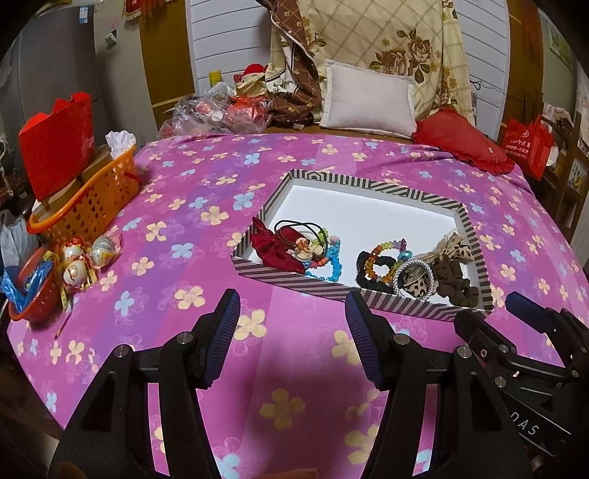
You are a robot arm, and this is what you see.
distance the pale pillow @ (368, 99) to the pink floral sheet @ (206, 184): 73.3 cm.
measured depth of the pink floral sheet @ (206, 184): 46.2 cm.
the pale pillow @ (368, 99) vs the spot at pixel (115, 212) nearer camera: The spot at pixel (115, 212).
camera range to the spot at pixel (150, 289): 26.9 cm.
